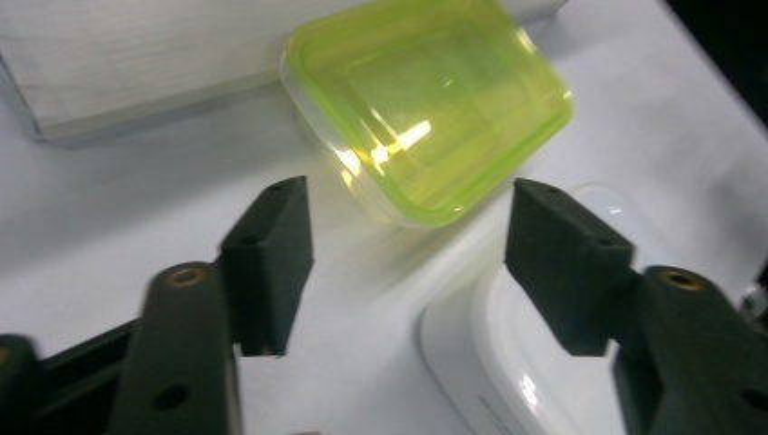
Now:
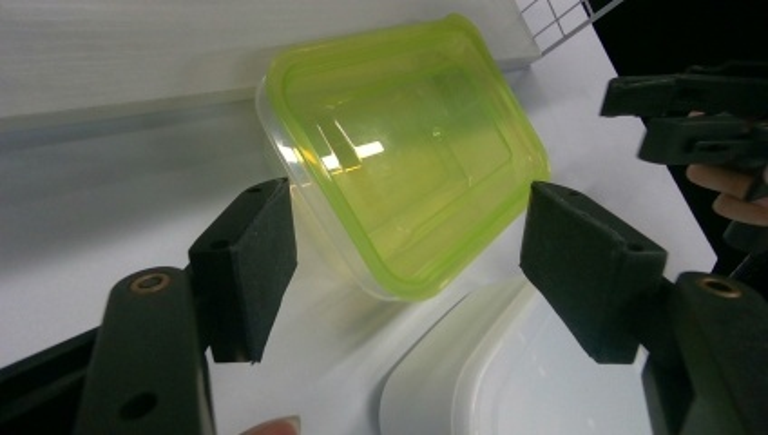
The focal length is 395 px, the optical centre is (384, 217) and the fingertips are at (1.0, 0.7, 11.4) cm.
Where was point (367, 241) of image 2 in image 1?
[397, 190]
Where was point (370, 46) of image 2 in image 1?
[377, 15]
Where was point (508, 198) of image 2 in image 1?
[529, 133]
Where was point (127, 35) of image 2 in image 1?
[178, 39]
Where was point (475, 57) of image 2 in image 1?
[487, 11]
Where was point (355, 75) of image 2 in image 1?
[368, 43]
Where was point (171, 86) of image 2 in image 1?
[215, 74]
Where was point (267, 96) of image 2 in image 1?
[289, 70]
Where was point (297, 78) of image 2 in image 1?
[314, 49]
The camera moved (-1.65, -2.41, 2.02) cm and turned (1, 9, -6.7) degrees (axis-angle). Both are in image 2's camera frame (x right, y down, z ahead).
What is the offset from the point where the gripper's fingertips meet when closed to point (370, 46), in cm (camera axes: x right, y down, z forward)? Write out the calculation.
In image 1: (377, 15)
Lens distortion: small
With the camera's turn undone = (377, 15) rotated by (-1, -9, 6.7) degrees = (338, 18)
Shift in x = 338 − 370 = -32 px
Pixels from centre = 338 − 384 = -46 px
Depth = (focal length × move right − pixels from centre × move ahead) ÷ shift = (395 × (-1.65) − (-46) × 2.02) ÷ (-32) = (-651.75 − (-92.92)) ÷ (-32) = -558.83 ÷ (-32) = 17.5 cm
Right of the camera = (x − centre x) × depth ÷ focal length = (370 − 384) × 17.5 ÷ 395 = -0.6 cm
Down from the camera = (y − centre y) × depth ÷ focal length = (46 − 217) × 17.5 ÷ 395 = -7.6 cm
Offset = (right, down, depth) − fingertips = (-0.6, -7.6, 17.5) − (1.0, 0.7, 11.4) = (-1.6, -8.3, 6.1) cm
Between the fingers? no
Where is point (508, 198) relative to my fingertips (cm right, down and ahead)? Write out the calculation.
In image 1: (529, 133)
Lens distortion: small
With the camera's turn undone = (529, 133) rotated by (-1, -9, 6.7) degrees = (470, 157)
Shift in y = 157 − 198 = -41 px
Pixels from centre = 157 − 217 = -60 px
Depth = (focal length × move down − pixels from centre × move ahead) ÷ shift = (395 × (-2.41) − (-60) × 2.02) ÷ (-41) = (-951.95 − (-121.2)) ÷ (-41) = -830.75 ÷ (-41) = 20.3 cm
Right of the camera = (x − centre x) × depth ÷ focal length = (508 − 384) × 20.3 ÷ 395 = 6.4 cm
Down from the camera = (y − centre y) × depth ÷ focal length = (198 − 217) × 20.3 ÷ 395 = -1.0 cm
Offset = (right, down, depth) − fingertips = (6.4, -1.0, 20.3) − (1.0, 0.7, 11.4) = (5.4, -1.7, 8.9) cm
Between the fingers? no
